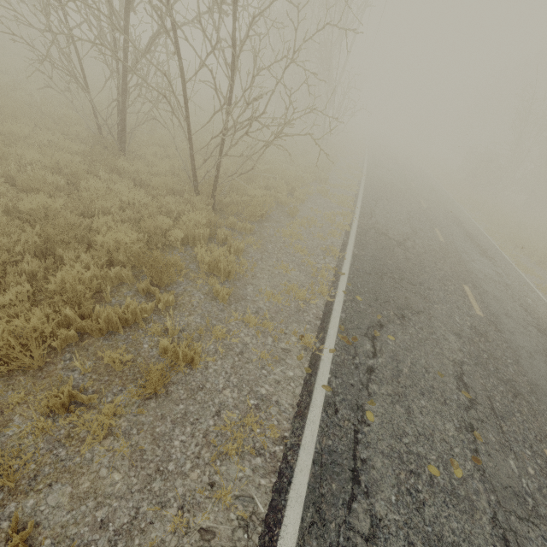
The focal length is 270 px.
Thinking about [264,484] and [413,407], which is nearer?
[264,484]

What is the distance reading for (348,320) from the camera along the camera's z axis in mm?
5469

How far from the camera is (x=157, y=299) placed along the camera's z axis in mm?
4535

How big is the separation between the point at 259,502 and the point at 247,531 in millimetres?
248

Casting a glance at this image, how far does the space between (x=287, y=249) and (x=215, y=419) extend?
4.82 m

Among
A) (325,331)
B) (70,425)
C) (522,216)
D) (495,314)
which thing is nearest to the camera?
(70,425)

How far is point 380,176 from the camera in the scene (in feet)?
62.3

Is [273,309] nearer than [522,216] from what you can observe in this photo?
Yes

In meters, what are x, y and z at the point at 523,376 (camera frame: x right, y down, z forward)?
(5.08, 2.09, 5.56)

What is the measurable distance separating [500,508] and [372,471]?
1652 mm

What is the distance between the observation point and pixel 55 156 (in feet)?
21.7

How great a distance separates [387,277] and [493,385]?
3188 mm

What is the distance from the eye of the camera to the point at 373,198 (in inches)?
536

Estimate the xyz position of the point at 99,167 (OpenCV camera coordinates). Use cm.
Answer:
(-472, -287, 743)

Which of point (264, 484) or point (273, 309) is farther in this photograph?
point (273, 309)

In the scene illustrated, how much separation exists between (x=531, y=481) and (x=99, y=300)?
22.3ft

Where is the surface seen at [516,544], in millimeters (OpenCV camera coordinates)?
(2730, 3037, 3070)

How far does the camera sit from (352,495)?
3.04 meters

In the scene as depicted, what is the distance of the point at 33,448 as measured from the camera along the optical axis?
2707 millimetres

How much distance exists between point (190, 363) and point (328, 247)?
553cm

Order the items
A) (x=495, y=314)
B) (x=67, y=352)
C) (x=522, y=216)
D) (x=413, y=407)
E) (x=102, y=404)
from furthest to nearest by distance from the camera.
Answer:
(x=522, y=216), (x=495, y=314), (x=413, y=407), (x=67, y=352), (x=102, y=404)

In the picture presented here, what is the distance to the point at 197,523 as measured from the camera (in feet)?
8.62

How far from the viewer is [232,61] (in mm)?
6172
